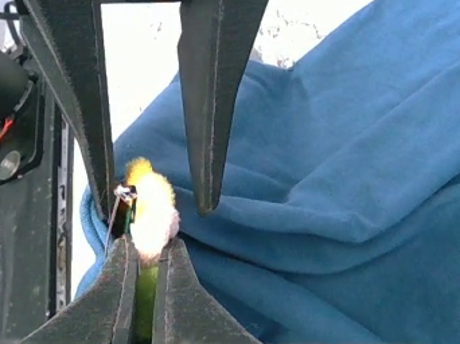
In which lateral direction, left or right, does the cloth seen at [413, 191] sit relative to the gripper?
right

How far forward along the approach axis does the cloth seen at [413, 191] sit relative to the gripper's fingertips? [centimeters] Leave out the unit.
6.1

